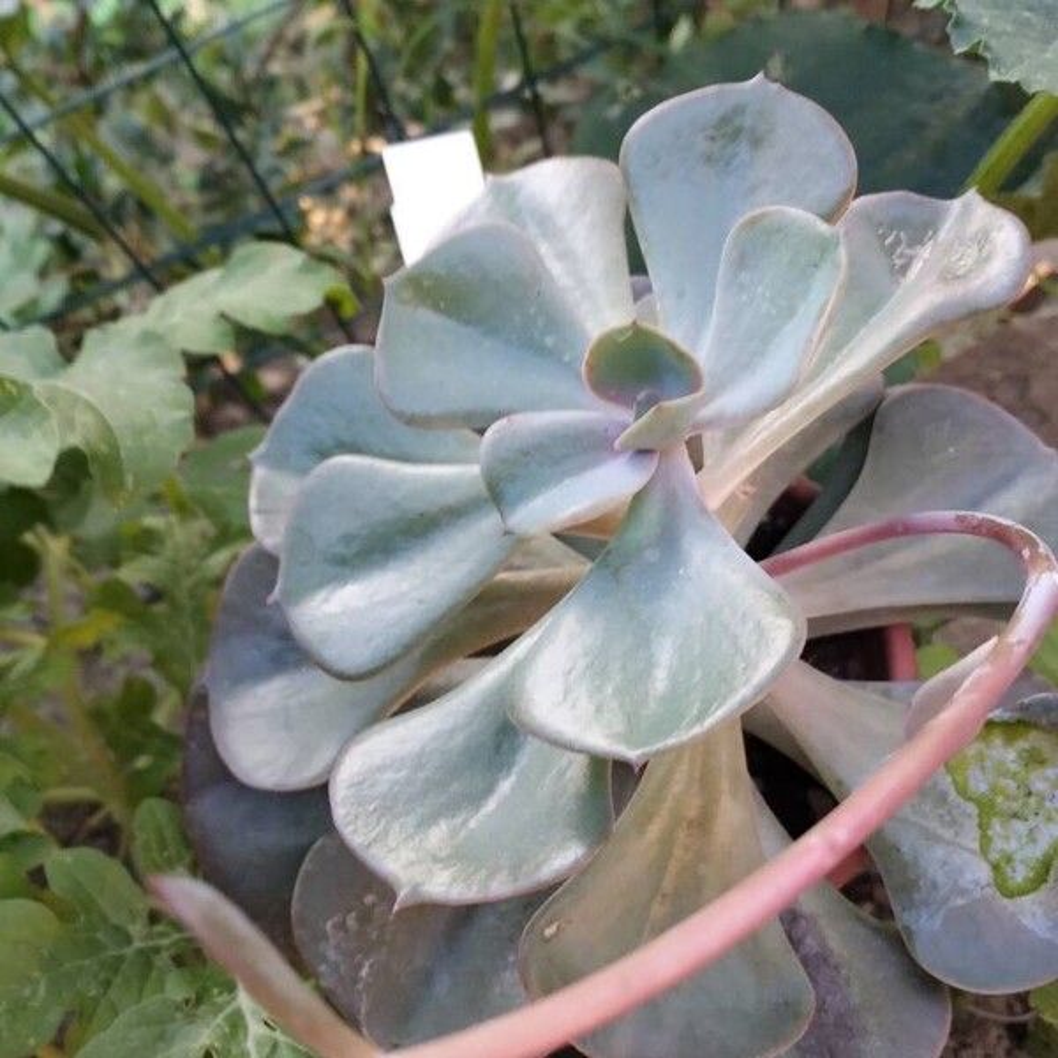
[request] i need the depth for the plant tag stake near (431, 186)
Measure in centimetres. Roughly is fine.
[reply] I'd say 65 cm.
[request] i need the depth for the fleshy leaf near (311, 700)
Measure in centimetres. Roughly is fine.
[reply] I'd say 60 cm.
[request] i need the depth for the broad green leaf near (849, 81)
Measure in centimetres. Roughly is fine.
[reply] I'd say 83 cm.
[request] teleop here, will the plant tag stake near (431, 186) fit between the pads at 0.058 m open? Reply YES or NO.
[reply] YES
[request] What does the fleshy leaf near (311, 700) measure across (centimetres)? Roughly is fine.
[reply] It's about 6 cm across.
